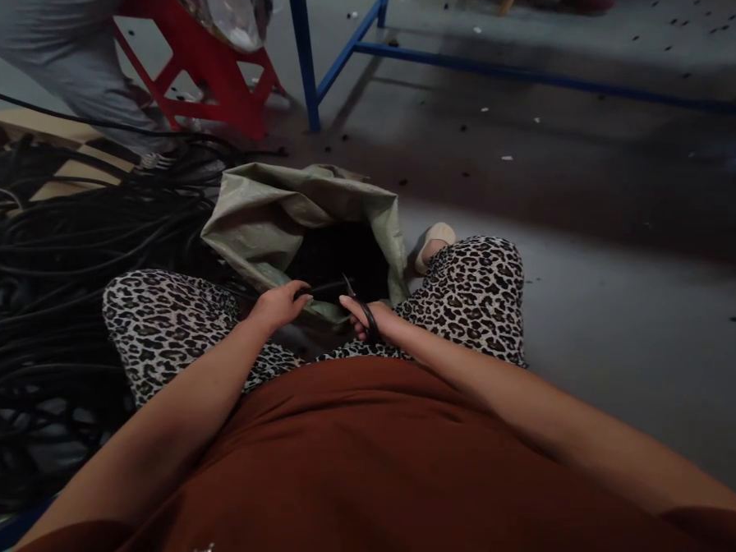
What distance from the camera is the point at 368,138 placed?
97.2 centimetres

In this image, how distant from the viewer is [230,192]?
448mm

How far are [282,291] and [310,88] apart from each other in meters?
0.917

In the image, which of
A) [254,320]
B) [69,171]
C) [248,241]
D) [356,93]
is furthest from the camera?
[356,93]

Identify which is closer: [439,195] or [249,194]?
[249,194]

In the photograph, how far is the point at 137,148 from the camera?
725 millimetres

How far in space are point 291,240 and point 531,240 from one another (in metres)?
0.803

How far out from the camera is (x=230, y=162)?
0.867 m

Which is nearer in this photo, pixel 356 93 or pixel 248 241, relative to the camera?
pixel 248 241

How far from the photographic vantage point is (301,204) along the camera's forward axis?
505 mm

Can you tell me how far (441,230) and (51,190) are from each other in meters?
1.167

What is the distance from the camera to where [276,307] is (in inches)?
15.05

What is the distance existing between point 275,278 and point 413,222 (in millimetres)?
514

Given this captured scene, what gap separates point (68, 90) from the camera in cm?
52.1

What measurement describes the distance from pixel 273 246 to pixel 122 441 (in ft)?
1.502

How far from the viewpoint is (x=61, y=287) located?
0.524 m

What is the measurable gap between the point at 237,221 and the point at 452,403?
1.609ft

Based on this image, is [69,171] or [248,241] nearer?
[248,241]

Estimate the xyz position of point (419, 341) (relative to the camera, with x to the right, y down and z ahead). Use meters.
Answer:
(0.064, 0.111, 0.345)

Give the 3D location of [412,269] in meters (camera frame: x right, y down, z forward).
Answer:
(0.133, -0.029, 0.821)

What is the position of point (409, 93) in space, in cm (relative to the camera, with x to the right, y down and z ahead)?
(16.5, -99.9, 104.0)

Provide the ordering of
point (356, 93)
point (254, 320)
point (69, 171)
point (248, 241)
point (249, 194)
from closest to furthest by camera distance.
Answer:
1. point (254, 320)
2. point (249, 194)
3. point (248, 241)
4. point (69, 171)
5. point (356, 93)

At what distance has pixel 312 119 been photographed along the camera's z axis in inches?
35.03
